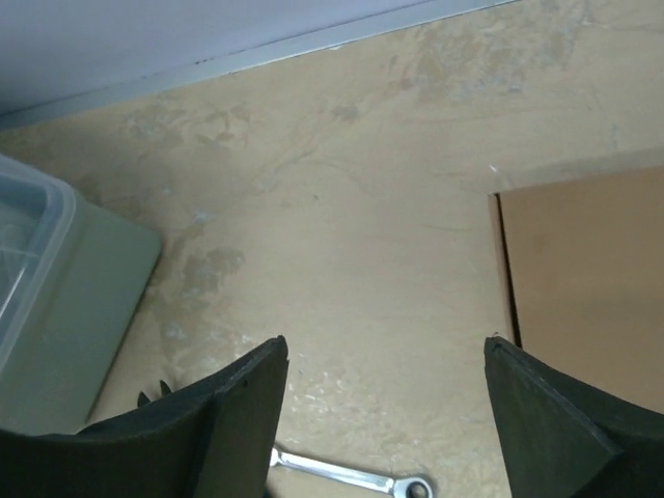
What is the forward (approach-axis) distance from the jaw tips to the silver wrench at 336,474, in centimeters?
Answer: Roughly 2.5 centimeters
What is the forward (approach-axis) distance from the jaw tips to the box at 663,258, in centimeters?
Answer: Roughly 8.7 centimeters
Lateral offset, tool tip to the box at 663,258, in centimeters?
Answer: Right by 15.3 centimeters
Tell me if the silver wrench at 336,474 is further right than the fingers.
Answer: No
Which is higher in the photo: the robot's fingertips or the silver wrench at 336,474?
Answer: The robot's fingertips
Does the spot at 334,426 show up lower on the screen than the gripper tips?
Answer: Yes
